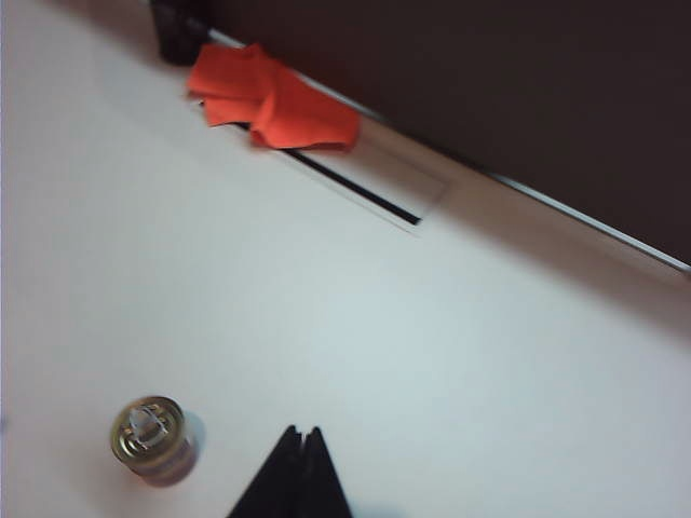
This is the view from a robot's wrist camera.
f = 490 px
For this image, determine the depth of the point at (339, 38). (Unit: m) ~0.650 m
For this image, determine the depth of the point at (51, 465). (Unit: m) ~0.425 m
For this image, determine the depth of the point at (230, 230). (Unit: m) ~0.592 m
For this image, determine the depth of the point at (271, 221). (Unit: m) ~0.605 m
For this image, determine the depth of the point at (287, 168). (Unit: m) ~0.661 m
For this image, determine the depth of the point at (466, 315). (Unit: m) ~0.545 m
